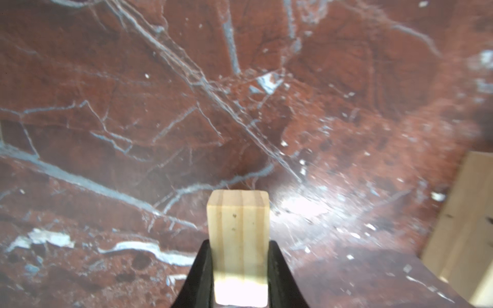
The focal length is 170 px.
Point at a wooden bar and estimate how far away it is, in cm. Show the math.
Pixel: (237, 210)
Endpoints: (210, 247), (268, 248)
Span in pixels = sqrt((268 - 210)**2 + (248 - 247)**2) = 58 px
True span ~ 2.7 cm
Distance from the camera = focal length * true span / span in pixels = 170 * 2.7 / 58 = 7.9 cm
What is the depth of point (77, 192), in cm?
11.6
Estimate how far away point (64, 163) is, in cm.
11.0
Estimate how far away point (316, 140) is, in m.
0.101
